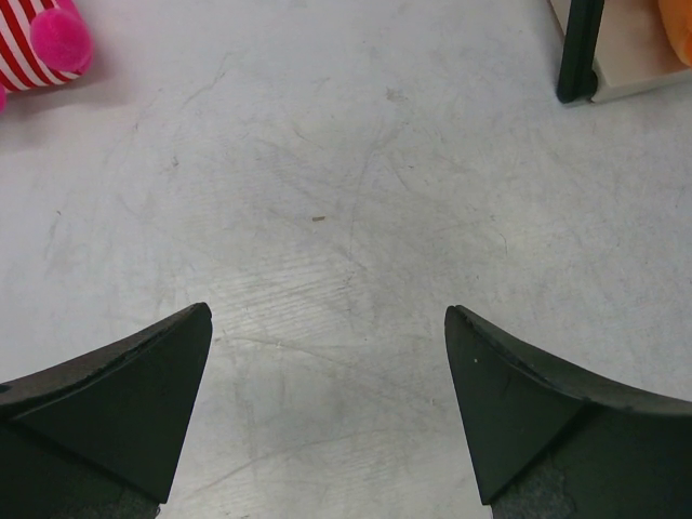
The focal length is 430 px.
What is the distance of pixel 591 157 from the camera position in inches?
14.87

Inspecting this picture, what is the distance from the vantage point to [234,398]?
1.038ft

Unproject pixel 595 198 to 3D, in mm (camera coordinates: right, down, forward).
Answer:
(222, -58, 371)

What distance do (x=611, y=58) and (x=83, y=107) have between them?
0.446m

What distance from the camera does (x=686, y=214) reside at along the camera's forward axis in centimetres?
37.8

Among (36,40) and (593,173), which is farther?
(593,173)

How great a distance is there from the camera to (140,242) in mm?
328

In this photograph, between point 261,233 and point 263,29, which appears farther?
point 263,29

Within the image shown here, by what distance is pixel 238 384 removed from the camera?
318 mm

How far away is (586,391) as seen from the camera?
0.074m

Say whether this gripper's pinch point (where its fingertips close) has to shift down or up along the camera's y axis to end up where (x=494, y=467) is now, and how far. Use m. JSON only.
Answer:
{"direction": "down", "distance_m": 0.032}

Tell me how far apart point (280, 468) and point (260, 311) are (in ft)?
0.382

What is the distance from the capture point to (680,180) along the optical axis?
1.255 ft

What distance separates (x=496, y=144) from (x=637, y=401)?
340 millimetres

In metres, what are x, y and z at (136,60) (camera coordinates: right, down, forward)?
(-0.173, -0.171, 0.352)

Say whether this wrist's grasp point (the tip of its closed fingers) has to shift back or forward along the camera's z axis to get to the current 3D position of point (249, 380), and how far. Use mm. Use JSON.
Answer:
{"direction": "forward", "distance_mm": 170}

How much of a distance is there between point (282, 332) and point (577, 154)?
30.2 cm

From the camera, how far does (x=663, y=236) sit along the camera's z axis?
14.64 inches

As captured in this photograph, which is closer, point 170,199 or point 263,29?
point 170,199

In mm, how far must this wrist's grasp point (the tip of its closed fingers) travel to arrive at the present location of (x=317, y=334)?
185

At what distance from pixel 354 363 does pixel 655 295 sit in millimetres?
268

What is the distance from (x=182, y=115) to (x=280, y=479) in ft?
0.971

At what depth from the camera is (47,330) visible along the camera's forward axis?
0.311 m

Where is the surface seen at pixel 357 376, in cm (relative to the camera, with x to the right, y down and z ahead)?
(1.0, 8.7, 32.7)

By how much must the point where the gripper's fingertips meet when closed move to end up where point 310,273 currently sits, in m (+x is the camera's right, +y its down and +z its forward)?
(-0.021, -0.010, 0.188)

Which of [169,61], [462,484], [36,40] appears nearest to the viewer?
[36,40]

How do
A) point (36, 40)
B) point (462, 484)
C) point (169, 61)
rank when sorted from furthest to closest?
point (169, 61), point (462, 484), point (36, 40)
